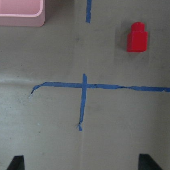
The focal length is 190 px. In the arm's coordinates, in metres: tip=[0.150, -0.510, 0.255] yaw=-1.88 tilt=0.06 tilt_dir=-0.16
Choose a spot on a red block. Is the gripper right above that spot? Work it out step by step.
Red block: at (137, 37)
Where the gripper would land: (73, 113)
Gap right in the picture ≈ 0.129 m
Gap up in the picture ≈ 0.157 m
Picture right, in the arm's axes = (cos(yaw), sin(yaw)) = (cos(-1.88), sin(-1.88)) = (-0.304, -0.953)
Picture up, in the arm's axes = (-sin(yaw), cos(yaw)) = (0.953, -0.304)
Move = gap right · picture right + gap up · picture up = 0.129 · (-0.304, -0.953) + 0.157 · (0.953, -0.304) = (0.110, -0.171) m
Target = tip + move = (0.150, -0.510) + (0.110, -0.171) = (0.260, -0.681) m
Distance to move = √(0.110² + (-0.171)²) = 0.203 m
Lined up (within 0.02 m)? 0.203 ≥ 0.02, so no
